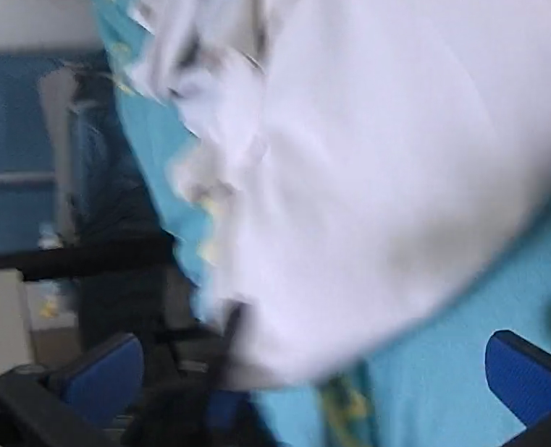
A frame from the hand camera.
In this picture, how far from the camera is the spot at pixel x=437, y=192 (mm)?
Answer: 181
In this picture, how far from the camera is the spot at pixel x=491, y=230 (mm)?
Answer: 168
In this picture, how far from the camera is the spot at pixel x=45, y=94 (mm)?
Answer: 1306
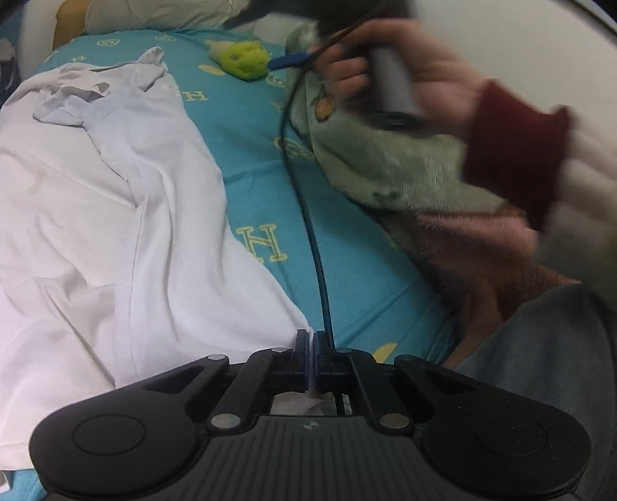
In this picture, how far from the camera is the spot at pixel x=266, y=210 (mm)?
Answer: 293
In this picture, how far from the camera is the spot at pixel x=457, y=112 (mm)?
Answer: 171
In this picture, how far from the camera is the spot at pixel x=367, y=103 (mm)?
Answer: 201
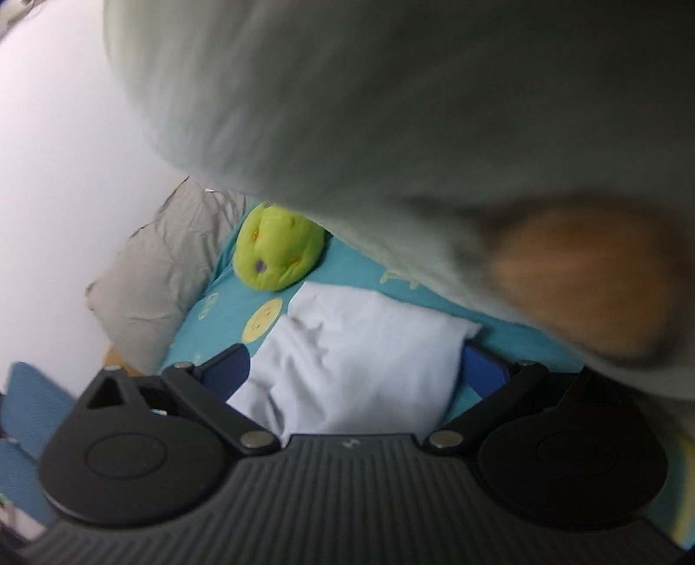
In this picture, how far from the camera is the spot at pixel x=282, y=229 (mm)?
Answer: 406
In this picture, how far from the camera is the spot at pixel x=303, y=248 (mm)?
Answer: 412
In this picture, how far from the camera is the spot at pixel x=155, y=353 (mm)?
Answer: 783
